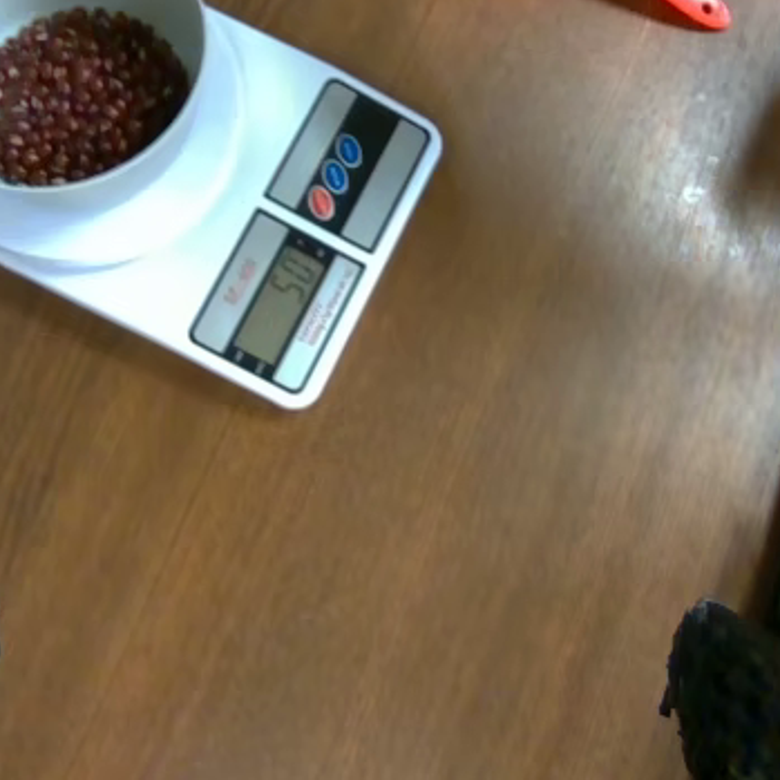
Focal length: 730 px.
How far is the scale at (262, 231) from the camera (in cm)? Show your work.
True size ≈ 15.2 cm
Edge pixels: (127, 326), (271, 38)
Size in the image = √((271 − 127)² + (326 − 38)²) = 322 px
Distance from the camera = focal length × true size / size in the image = 730 × 15.2 / 322 = 34.5 cm
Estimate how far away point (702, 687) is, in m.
0.091
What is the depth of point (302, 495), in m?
0.328
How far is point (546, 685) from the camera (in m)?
0.318
